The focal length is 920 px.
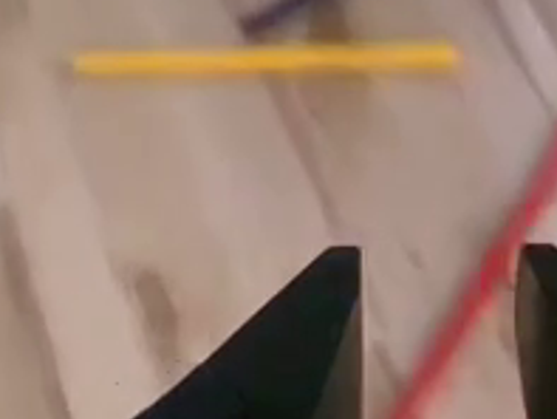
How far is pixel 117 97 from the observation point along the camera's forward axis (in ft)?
1.20

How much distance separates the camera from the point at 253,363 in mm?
75

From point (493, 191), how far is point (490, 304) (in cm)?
3.5

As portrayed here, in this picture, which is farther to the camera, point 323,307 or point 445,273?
point 445,273

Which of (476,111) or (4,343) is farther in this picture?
(4,343)

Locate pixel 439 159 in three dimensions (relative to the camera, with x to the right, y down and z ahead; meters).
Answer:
(0.053, -0.016, 0.296)

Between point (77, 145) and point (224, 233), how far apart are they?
0.08m

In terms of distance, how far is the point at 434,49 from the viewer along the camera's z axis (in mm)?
299

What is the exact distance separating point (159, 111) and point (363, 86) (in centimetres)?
8.5

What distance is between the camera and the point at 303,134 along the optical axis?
322mm

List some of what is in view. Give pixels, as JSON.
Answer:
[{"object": "orange-red pencil", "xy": [507, 253]}]

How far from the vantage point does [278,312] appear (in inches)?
3.37

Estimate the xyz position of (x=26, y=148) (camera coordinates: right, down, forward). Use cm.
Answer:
(-10.2, -2.6, 38.6)

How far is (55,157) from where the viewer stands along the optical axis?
14.86 inches

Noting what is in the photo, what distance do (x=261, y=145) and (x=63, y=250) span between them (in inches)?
3.74

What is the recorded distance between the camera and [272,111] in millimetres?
329

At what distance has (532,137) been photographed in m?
0.28

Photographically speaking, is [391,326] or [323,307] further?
[391,326]
